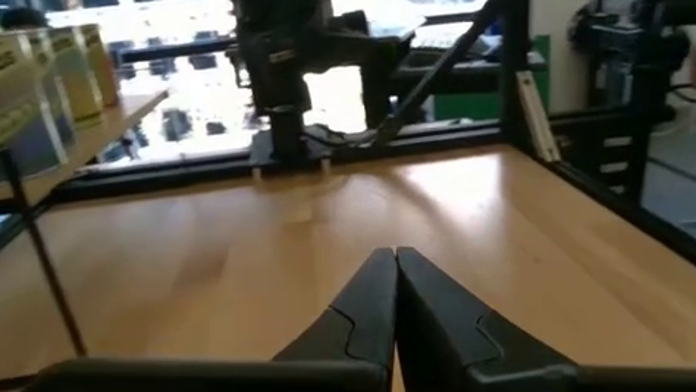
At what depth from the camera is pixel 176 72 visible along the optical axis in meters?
3.179

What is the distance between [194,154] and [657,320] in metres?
0.692

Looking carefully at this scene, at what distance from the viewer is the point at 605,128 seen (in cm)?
77.7

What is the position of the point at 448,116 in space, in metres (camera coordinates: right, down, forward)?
(0.237, -0.187, 1.118)

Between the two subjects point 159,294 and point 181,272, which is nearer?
point 159,294

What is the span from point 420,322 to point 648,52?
0.832 m

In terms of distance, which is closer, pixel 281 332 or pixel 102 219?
pixel 281 332

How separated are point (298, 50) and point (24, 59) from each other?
301 millimetres

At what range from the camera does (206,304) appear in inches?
17.01

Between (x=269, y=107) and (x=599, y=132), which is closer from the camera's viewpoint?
(x=269, y=107)

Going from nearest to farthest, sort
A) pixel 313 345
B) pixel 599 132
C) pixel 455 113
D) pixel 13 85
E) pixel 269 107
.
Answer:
pixel 313 345 → pixel 13 85 → pixel 269 107 → pixel 599 132 → pixel 455 113

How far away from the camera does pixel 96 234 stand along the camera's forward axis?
0.597m

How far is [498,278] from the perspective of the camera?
42.3 centimetres

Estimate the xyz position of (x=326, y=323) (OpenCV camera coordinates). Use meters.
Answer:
(-0.003, 0.019, 0.069)

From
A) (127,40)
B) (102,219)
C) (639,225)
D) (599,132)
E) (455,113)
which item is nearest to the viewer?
(639,225)

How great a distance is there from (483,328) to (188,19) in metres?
3.480

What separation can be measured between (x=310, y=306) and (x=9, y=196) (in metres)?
0.236

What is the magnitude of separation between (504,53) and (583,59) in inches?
116.33

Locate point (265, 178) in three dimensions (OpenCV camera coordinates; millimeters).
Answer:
(-127, -27, 726)

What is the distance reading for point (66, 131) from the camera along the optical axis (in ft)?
1.302

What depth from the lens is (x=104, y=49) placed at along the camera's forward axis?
0.550m

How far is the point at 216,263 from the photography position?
49.9 centimetres

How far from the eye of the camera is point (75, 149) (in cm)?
41.3
